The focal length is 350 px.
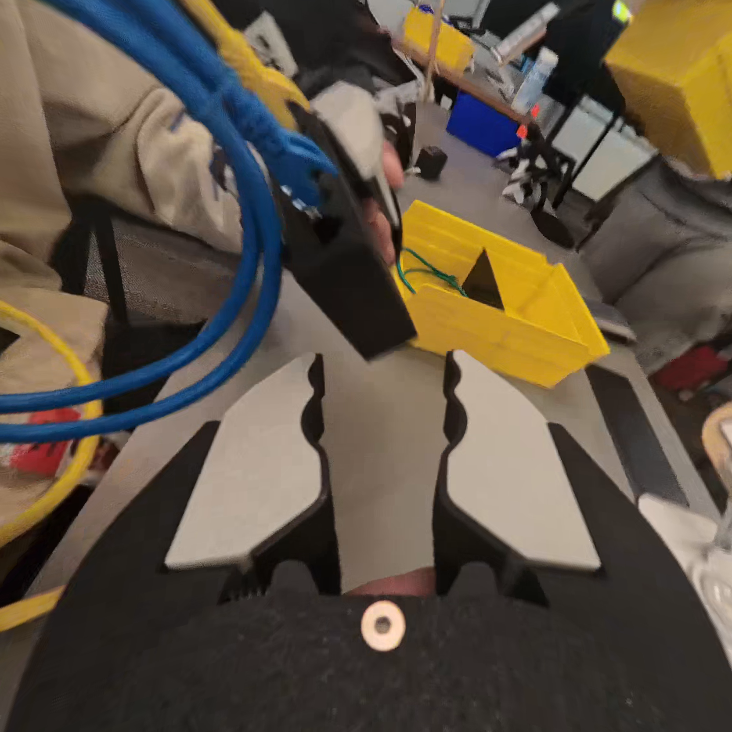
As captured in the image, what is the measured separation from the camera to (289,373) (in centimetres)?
11.2

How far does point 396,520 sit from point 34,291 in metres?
0.390

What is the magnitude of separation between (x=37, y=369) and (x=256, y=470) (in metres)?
0.341

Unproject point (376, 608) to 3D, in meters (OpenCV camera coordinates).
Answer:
(0.002, 0.036, 0.050)

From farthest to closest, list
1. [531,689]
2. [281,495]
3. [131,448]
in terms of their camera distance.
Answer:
[131,448]
[281,495]
[531,689]

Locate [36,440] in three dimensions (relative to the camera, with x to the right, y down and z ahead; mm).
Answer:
(-97, 23, 110)

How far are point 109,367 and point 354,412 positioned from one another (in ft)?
0.875

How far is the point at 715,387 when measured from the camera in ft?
8.344

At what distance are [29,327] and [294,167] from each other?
0.362 metres

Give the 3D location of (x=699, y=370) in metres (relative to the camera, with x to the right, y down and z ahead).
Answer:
(2.137, 0.041, 2.126)

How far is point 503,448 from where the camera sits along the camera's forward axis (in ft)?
0.267

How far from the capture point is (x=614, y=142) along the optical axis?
4.296m

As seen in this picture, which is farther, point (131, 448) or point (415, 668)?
point (131, 448)

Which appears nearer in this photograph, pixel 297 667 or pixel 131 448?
pixel 297 667

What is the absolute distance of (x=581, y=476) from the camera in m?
0.073

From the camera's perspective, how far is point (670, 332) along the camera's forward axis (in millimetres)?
743

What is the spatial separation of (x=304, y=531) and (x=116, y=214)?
0.503 metres

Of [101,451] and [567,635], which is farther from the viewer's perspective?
[101,451]

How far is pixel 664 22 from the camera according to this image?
317 millimetres

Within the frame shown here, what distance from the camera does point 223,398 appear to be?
33.8 centimetres

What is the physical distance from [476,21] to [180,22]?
17.803ft

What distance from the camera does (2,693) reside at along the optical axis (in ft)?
0.613

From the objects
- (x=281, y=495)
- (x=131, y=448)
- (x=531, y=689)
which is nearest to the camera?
(x=531, y=689)
